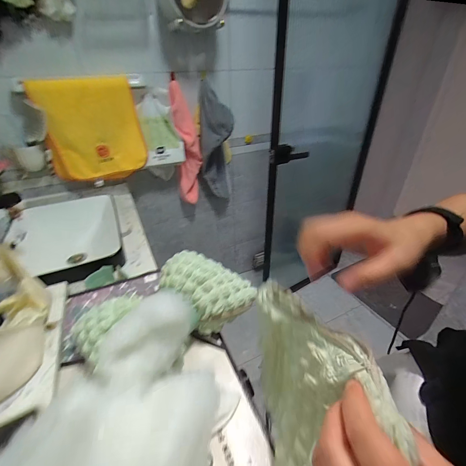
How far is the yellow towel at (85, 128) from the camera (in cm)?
97.0
